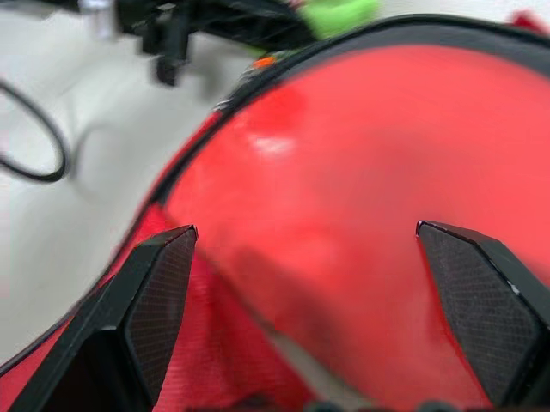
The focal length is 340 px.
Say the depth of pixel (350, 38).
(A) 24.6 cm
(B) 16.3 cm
B
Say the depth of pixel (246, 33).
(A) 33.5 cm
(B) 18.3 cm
B
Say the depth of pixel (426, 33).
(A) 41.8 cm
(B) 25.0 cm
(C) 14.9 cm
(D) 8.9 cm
C
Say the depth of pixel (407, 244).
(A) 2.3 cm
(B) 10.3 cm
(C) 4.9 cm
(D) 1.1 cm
B
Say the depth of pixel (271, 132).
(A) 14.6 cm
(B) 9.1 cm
A
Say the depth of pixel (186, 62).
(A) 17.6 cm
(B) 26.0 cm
A
